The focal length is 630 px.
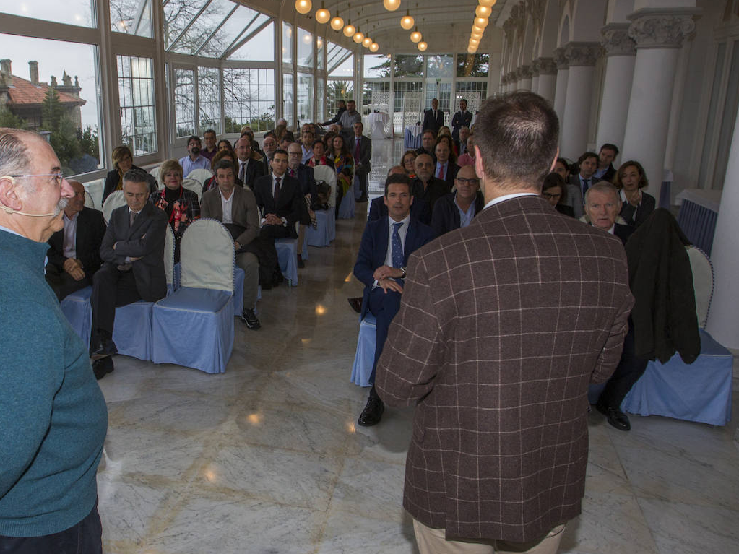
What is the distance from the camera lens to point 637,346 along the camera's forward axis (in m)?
3.93

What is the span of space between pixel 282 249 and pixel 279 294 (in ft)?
1.66

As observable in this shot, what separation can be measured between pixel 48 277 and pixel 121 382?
1.02 metres

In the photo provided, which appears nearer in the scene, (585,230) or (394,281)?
(585,230)

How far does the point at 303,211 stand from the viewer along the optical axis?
7.12 metres

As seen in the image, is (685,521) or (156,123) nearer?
(685,521)

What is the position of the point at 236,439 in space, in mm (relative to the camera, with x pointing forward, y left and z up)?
(3794, 813, -992)

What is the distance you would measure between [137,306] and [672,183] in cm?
966

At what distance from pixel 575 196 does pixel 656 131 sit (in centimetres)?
101

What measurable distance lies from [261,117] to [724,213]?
13.0 meters

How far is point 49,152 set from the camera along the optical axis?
1461 mm

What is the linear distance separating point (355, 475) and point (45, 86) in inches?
245

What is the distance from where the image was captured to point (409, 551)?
2.91 meters

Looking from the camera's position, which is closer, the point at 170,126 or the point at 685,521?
the point at 685,521

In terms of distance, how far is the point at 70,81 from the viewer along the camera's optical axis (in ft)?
25.1

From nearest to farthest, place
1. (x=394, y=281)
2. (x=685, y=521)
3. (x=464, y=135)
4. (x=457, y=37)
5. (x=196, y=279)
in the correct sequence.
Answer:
(x=685, y=521) < (x=394, y=281) < (x=196, y=279) < (x=464, y=135) < (x=457, y=37)

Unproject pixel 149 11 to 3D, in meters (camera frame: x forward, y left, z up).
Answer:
(9.35, 3.35, 4.03)

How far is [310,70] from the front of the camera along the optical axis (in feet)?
70.8

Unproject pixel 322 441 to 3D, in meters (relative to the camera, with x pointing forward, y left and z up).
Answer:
(3.83, 0.29, -1.01)

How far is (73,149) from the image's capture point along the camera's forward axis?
309 inches

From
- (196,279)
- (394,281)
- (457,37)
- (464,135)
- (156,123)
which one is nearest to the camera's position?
(394,281)

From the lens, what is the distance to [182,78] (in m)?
11.5

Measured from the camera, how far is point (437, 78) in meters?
33.7
